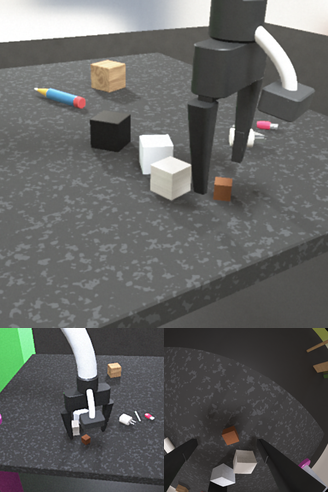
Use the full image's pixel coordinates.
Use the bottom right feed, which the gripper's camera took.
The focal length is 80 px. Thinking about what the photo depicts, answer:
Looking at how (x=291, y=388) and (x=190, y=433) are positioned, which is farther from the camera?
(x=291, y=388)

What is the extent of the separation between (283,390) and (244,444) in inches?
4.84

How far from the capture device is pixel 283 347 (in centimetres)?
79.6

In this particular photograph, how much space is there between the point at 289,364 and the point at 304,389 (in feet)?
1.527

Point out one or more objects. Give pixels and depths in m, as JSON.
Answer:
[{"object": "cube", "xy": [230, 435], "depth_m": 0.102}, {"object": "charger", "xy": [166, 443], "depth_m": 0.084}]

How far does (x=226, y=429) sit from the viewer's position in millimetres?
113

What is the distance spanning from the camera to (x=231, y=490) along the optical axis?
0.528 feet

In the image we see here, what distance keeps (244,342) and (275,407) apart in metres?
1.035

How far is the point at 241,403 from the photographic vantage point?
0.117m

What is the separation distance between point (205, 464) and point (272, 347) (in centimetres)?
130.0

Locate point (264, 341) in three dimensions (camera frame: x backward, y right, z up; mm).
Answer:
(-740, 310, 960)

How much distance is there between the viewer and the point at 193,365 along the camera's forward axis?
3.58 inches

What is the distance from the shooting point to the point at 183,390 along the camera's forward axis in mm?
95

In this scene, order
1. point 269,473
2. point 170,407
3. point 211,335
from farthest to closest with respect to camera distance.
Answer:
point 211,335 → point 269,473 → point 170,407

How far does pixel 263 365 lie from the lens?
793 millimetres

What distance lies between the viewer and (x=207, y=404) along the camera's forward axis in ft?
0.353

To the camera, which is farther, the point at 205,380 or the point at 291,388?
the point at 291,388

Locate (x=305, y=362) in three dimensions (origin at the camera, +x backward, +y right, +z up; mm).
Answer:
(-905, 1128, 838)
